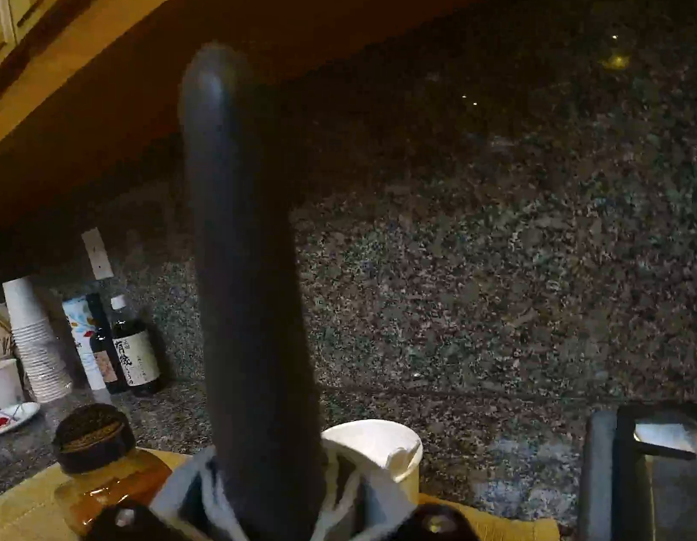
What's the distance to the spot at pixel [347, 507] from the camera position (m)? 0.079 m
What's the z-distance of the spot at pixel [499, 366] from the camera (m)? 0.537 m
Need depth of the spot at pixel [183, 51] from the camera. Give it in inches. 15.5 in
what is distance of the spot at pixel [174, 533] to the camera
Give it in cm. 6.8 cm
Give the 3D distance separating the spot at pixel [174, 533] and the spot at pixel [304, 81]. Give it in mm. 575 mm
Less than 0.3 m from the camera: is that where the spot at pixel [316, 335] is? no
